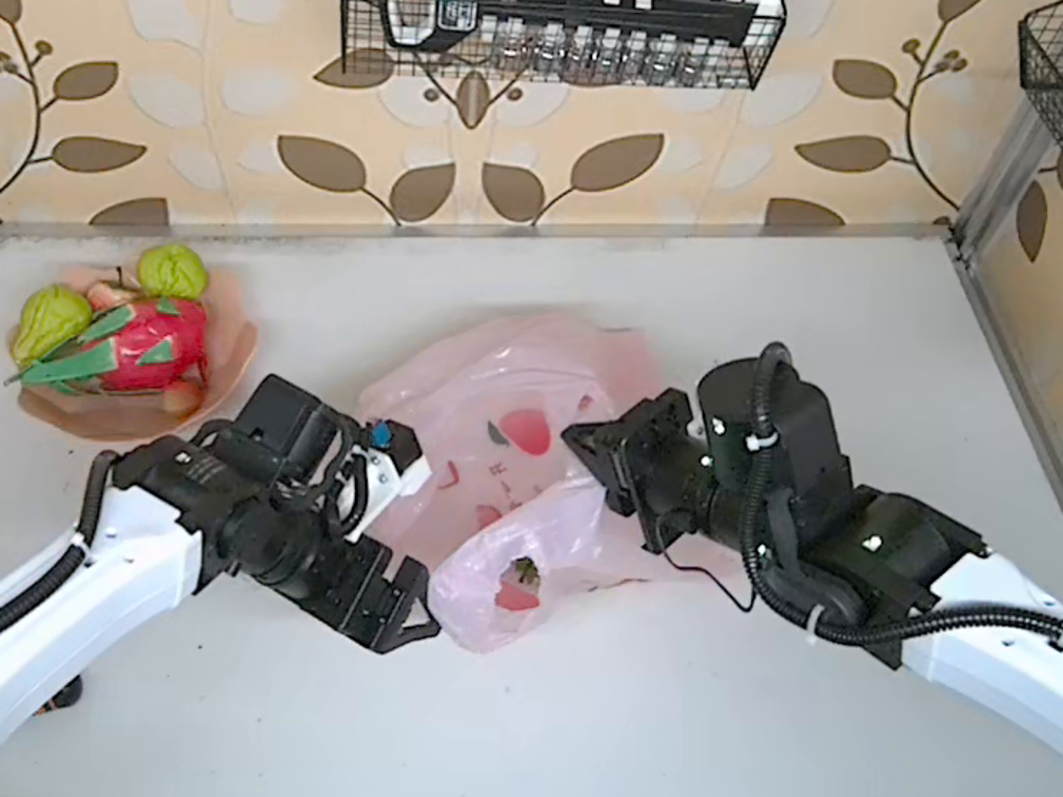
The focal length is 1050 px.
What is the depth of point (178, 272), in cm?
106.7
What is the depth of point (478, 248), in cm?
123.0
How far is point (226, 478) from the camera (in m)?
0.603
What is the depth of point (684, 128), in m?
1.156
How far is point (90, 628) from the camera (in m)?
0.515
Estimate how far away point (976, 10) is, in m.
1.034
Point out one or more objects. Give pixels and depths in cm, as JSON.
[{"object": "green wrinkled fruit back", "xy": [173, 271], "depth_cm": 106.8}, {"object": "red dragon fruit", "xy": [153, 342], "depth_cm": 101.3}, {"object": "black socket tool set", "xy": [674, 22], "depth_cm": 86.0}]
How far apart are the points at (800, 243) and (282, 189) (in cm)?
60.1
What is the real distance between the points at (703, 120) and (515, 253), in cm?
25.4
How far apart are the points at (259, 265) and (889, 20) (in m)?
0.712
